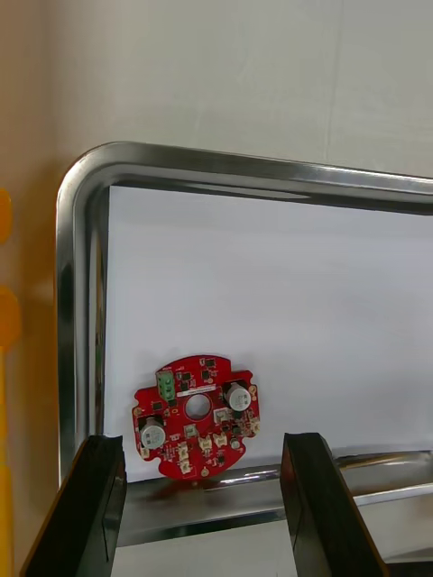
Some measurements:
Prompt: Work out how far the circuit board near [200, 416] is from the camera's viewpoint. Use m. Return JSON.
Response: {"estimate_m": 0.255}

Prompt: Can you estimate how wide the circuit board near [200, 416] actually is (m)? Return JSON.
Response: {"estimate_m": 0.090}

